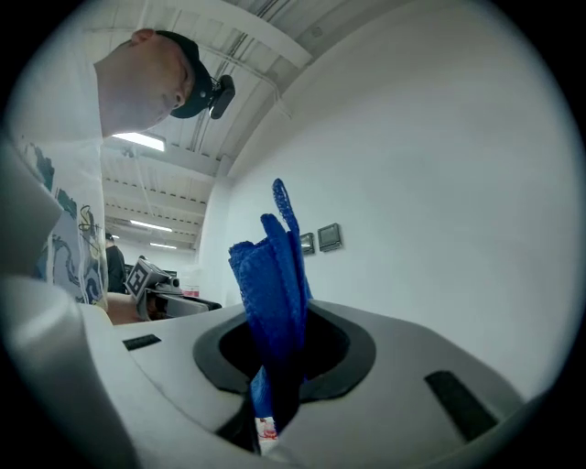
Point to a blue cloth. <276, 265>
